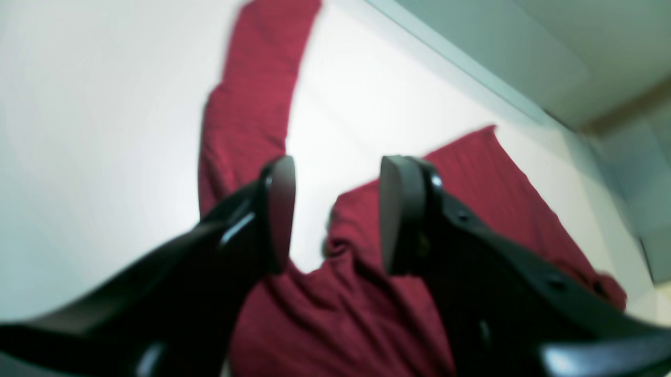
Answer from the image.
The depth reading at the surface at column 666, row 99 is fifty-seven centimetres.
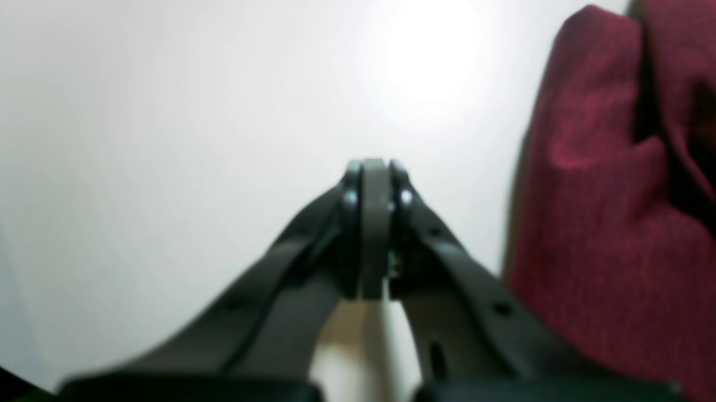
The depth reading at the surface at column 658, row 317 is eleven centimetres.
